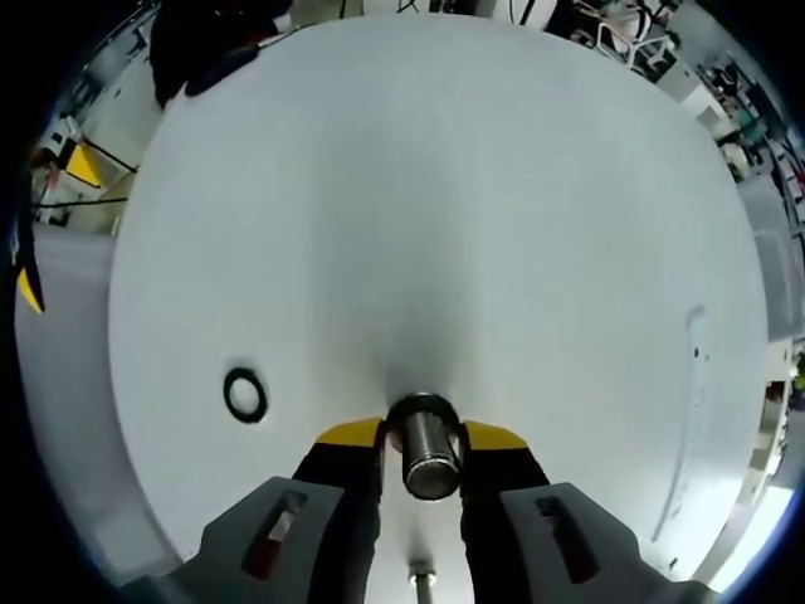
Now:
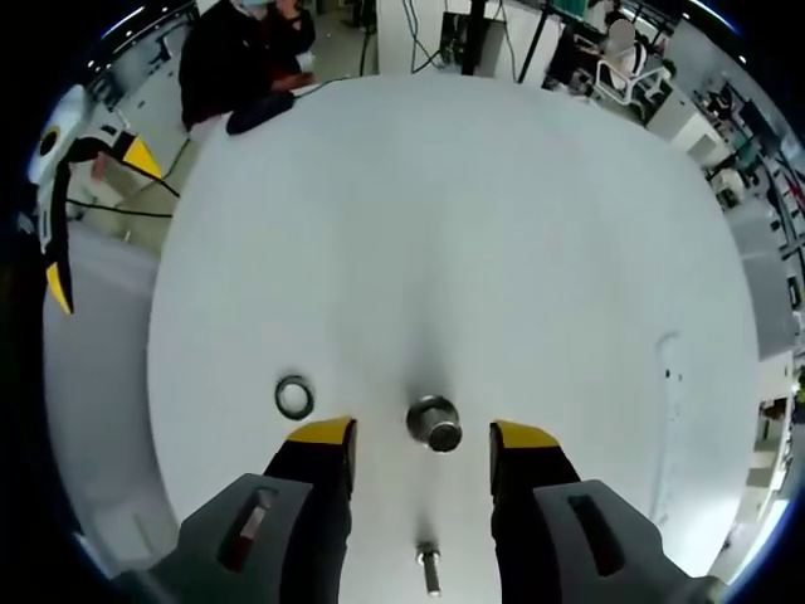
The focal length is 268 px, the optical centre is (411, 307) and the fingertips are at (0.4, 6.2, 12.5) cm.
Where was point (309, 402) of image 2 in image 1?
[261, 402]
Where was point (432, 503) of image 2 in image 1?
[424, 518]
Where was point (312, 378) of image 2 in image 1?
[264, 370]
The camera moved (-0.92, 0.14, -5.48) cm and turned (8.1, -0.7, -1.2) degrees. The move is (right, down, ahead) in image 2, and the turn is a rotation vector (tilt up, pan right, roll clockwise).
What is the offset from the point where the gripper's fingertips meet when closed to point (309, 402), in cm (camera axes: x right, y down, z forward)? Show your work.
Same point in image 1: (261, 402)
Lens distortion: too large to triangulate
Depth ≈ 18.0 cm
Right of the camera ≈ -7.6 cm
Down from the camera ≈ 7.0 cm
From the fingertips = (right, down, depth) − fingertips = (-7.6, 7.0, 18.0) − (0.4, 6.2, 12.5) = (-8.0, 0.8, 5.5) cm
Between the fingers? no
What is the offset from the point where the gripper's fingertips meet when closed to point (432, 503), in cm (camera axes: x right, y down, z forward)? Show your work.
Same point in image 1: (424, 518)
Lens distortion: too large to triangulate
Depth ≈ 16.3 cm
Right of the camera ≈ 1.5 cm
Down from the camera ≈ 14.9 cm
From the fingertips = (right, down, depth) − fingertips = (1.5, 14.9, 16.3) − (0.4, 6.2, 12.5) = (1.1, 8.7, 3.8) cm
Between the fingers? no
